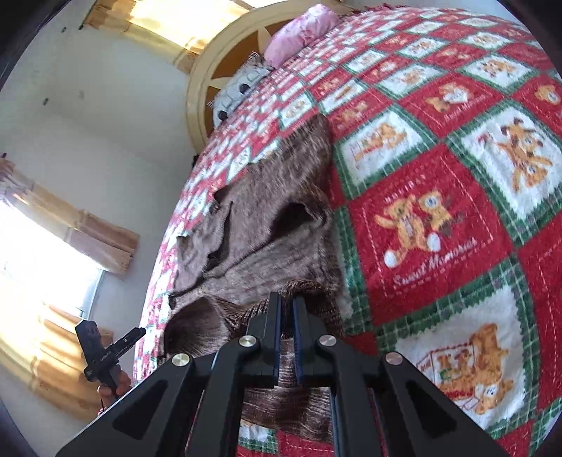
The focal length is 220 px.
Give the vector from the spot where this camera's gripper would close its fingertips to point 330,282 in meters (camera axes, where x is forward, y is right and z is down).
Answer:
(0.007, 0.030, -0.010)

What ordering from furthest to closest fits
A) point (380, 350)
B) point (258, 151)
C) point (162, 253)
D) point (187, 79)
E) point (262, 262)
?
point (187, 79) → point (162, 253) → point (258, 151) → point (262, 262) → point (380, 350)

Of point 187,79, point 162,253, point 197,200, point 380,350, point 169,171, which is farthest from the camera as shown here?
point 169,171

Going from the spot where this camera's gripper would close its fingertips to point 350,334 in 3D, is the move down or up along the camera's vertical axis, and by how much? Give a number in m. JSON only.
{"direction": "down", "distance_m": 0.020}

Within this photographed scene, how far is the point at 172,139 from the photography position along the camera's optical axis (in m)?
1.76

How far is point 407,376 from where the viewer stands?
0.164 feet

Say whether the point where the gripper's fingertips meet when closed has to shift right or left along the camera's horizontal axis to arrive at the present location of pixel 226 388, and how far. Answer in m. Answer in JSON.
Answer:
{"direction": "left", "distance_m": 0.017}

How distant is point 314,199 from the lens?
0.525ft

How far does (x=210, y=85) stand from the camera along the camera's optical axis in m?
1.35

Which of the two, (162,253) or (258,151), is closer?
(258,151)

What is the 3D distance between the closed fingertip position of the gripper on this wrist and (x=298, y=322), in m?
0.04

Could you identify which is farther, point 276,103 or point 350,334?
point 276,103

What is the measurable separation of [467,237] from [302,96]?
0.45 m

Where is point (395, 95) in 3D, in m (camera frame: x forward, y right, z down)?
(0.183, 0.131, -0.171)

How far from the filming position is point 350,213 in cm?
15.7

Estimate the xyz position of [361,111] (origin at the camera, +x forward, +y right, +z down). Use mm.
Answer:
(218, 96, -160)

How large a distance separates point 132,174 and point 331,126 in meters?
2.19

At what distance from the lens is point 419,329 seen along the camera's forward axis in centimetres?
8.9

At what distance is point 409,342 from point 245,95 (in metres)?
1.54

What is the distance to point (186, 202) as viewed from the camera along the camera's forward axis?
2.726ft

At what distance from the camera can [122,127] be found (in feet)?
5.04

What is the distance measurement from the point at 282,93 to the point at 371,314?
663 millimetres

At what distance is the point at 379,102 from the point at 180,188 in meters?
2.28

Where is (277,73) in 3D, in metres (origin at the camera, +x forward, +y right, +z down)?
(0.897, -0.031, -0.902)

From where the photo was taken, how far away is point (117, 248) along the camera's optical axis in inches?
50.89

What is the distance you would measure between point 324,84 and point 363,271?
418 mm

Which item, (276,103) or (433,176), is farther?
(276,103)
